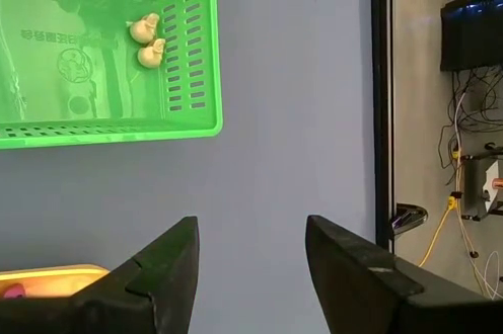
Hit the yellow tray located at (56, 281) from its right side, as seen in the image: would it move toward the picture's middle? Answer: No
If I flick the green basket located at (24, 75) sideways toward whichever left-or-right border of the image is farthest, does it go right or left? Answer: Right
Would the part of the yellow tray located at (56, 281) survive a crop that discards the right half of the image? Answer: Yes
